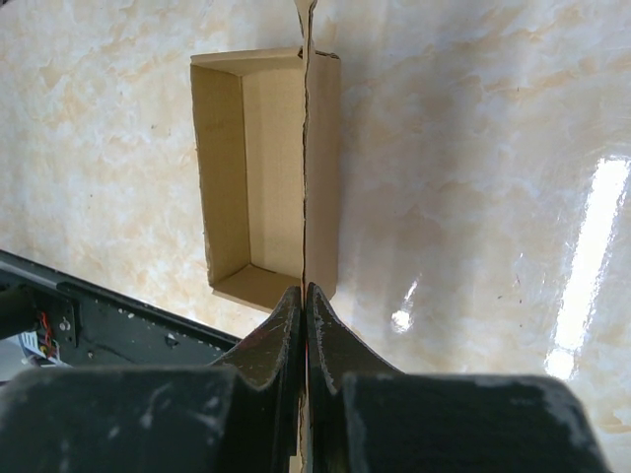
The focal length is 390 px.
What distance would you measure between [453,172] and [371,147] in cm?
6.3

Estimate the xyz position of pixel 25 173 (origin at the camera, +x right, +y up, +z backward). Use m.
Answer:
(-0.381, 0.086, -0.501)

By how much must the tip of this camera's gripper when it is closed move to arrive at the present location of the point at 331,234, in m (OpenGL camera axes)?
(0.016, 0.024, -0.143)

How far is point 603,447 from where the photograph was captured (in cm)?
26.0

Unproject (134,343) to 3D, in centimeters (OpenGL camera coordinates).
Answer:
(-21.7, -12.5, -46.1)

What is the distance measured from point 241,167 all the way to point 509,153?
0.660 ft

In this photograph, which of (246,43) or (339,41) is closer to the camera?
(339,41)

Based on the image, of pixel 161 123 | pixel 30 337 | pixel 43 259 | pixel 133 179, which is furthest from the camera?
pixel 30 337

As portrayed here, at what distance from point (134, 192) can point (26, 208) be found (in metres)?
0.220

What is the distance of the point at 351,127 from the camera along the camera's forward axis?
29.5 centimetres

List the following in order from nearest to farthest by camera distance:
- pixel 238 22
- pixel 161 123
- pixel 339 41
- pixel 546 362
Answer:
1. pixel 546 362
2. pixel 339 41
3. pixel 238 22
4. pixel 161 123

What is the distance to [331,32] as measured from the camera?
0.943 feet

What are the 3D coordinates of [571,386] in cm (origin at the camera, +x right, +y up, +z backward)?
(17.6, -10.1, -26.2)

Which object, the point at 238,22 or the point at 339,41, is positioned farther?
the point at 238,22

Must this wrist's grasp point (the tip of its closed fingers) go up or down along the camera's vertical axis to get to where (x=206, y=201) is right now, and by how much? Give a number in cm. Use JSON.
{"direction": "up", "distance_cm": 5.0}

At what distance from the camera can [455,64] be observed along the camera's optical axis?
25.5 centimetres

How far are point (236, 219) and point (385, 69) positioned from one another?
0.545 ft

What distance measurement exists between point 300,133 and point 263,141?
1.27 inches

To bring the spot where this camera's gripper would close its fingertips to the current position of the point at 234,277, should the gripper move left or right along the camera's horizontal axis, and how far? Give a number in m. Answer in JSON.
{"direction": "left", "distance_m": 0.067}

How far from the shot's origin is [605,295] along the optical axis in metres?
0.243

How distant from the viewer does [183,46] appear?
0.349 m

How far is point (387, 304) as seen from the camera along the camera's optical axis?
12.22 inches

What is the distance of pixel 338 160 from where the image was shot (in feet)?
0.978

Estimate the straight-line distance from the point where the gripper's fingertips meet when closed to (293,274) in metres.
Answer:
0.192

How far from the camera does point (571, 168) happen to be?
238mm

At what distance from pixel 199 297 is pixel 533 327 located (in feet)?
0.999
